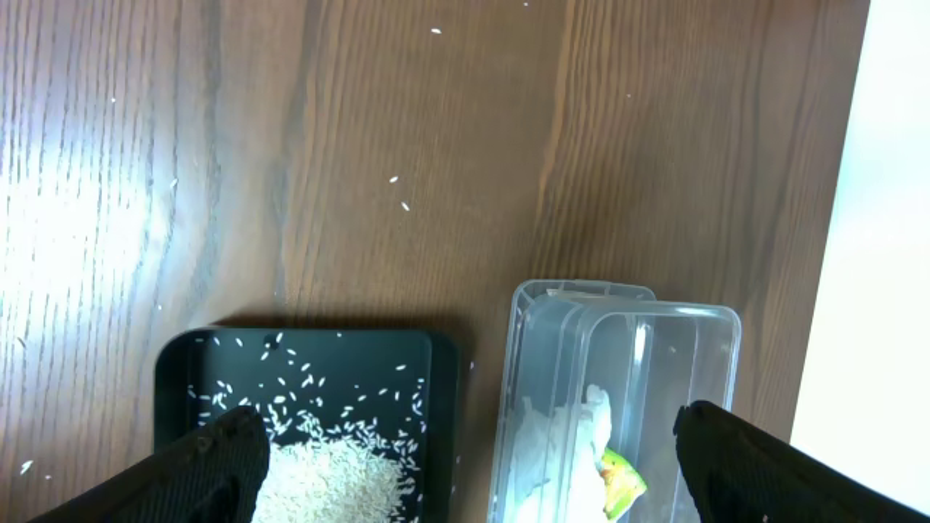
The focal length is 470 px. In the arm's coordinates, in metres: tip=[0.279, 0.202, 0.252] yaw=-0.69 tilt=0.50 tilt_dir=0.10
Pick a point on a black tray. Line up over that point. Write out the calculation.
Black tray: at (191, 362)
Where the gripper would land: (337, 270)
Error right in the image ≈ -0.096 m
Error up in the image ≈ -0.058 m
Image right, in the arm's axes = (cos(yaw), sin(yaw)) = (cos(-0.69), sin(-0.69)) = (0.771, -0.637)
Image up, in the arm's axes = (-sin(yaw), cos(yaw)) = (0.637, 0.771)
Move = error right × image right + error up × image up = -0.096 × (0.771, -0.637) + (-0.058) × (0.637, 0.771) = (-0.111, 0.016) m
Goal = tip + move = (0.279, 0.202) + (-0.111, 0.016) = (0.168, 0.218) m
Length of the move = √((-0.111)² + 0.016²) = 0.112 m
Already lined up (within 0.02 m)? 0.112 ≥ 0.02, so no
